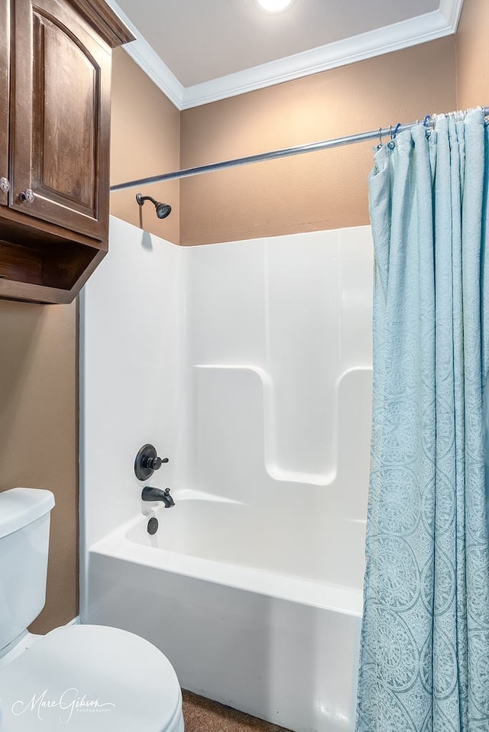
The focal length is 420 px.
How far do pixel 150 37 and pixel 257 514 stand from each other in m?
2.41

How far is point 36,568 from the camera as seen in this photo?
126 centimetres

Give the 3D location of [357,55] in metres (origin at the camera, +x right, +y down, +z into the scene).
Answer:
(0.56, -1.54, 2.09)

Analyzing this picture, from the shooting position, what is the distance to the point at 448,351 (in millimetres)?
1064

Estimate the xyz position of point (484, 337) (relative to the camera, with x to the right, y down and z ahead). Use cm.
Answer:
(60, -7, 104)

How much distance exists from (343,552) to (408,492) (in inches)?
40.4

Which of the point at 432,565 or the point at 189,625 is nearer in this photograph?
the point at 432,565

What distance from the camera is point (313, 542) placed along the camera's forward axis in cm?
204

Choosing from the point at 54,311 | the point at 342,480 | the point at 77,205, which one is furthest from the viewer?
the point at 342,480

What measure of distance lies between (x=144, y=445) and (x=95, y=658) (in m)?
1.01

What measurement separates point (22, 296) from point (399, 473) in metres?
1.18

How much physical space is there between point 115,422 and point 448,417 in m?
1.30

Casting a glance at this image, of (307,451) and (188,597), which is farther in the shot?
(307,451)

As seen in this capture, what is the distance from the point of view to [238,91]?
2.34 meters

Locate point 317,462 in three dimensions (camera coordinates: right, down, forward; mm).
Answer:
(361, 478, 2080)

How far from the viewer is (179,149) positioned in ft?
8.27

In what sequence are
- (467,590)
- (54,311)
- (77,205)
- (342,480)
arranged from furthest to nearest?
(342,480), (54,311), (77,205), (467,590)

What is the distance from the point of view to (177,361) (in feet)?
7.68

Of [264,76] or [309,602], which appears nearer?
[309,602]

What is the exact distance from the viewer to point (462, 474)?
1.04 m

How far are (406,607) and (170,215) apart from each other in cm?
217

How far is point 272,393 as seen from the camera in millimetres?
2176

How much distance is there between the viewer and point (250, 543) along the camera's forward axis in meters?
2.14
